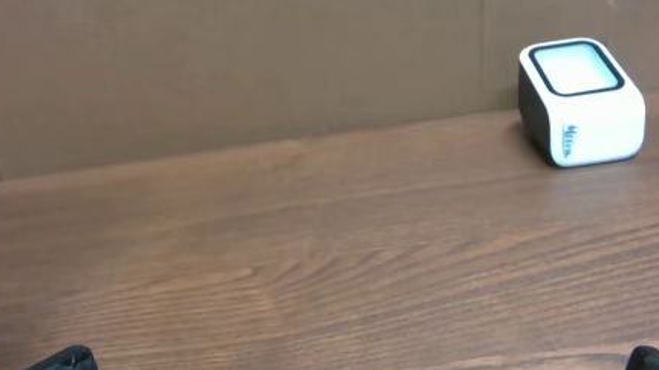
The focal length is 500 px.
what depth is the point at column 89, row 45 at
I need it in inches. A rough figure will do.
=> 24 inches, roughly.
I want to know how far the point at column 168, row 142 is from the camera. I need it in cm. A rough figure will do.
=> 67 centimetres, roughly.
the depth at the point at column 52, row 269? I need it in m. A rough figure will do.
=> Around 0.46 metres.
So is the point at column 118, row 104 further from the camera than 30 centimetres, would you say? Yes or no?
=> yes
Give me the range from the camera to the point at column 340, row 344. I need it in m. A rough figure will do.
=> It's roughly 0.32 metres from the lens.
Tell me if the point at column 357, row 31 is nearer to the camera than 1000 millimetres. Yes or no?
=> yes
